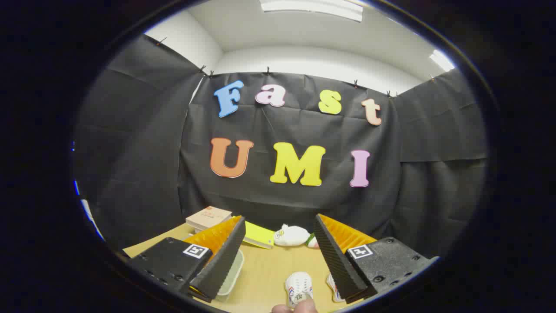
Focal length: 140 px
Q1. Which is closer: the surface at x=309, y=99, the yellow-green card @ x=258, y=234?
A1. the yellow-green card @ x=258, y=234

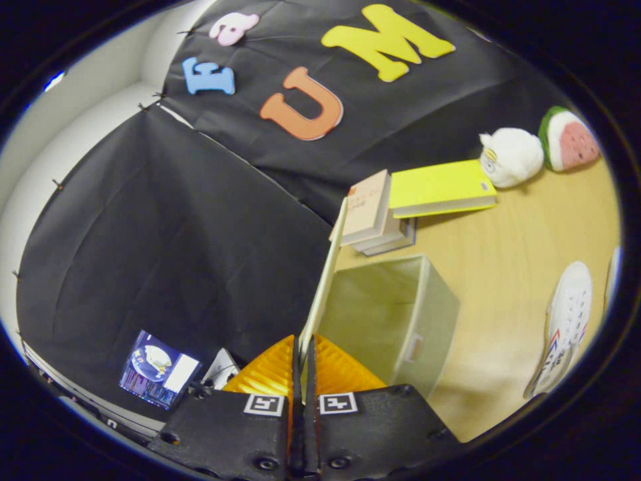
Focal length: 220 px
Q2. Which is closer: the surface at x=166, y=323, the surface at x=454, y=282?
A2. the surface at x=454, y=282

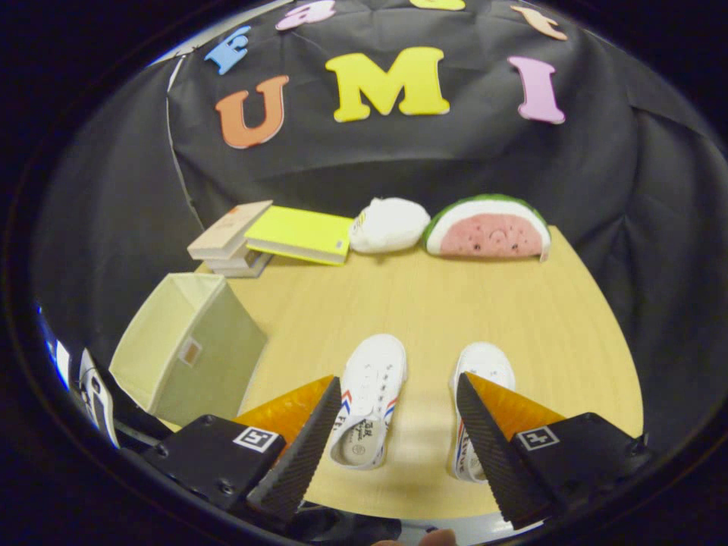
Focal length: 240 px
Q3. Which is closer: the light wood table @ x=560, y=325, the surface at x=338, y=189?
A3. the light wood table @ x=560, y=325

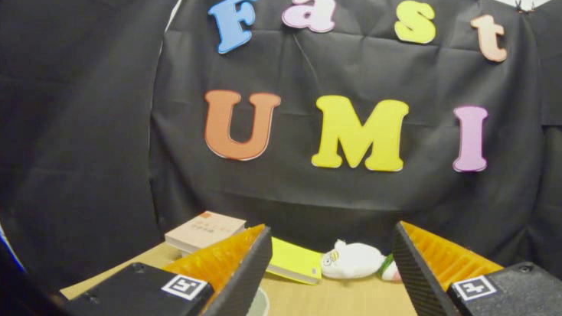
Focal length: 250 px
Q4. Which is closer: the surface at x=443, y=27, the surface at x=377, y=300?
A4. the surface at x=377, y=300

